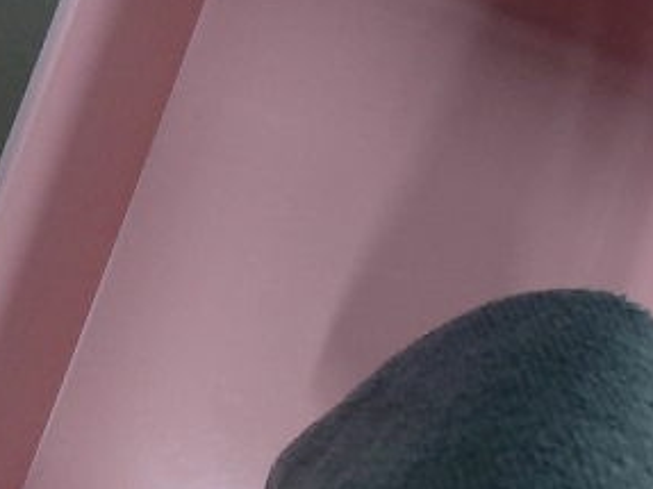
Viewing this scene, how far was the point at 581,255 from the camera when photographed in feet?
1.181

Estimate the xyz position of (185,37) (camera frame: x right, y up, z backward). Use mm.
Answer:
(-46, 68, -359)

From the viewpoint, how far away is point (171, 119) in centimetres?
36.4

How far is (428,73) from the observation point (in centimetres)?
36.3

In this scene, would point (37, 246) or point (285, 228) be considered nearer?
point (37, 246)

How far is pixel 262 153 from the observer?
36.3cm

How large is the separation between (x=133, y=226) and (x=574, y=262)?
0.151 meters

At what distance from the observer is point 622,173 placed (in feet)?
1.183

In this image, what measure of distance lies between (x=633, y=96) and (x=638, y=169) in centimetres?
2.5

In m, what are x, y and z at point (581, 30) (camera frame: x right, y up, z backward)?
(0.088, 0.074, -0.363)

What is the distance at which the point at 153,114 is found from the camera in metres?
0.353

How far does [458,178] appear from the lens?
0.362m

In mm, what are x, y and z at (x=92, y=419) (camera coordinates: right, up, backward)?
(-79, -60, -360)

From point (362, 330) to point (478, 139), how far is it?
7.7 centimetres

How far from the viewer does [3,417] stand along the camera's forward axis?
1.040 feet

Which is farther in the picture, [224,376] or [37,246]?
[224,376]

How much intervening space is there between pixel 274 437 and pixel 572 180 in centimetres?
13.6

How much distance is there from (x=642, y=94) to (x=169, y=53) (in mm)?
160

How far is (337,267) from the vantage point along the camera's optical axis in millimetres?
361
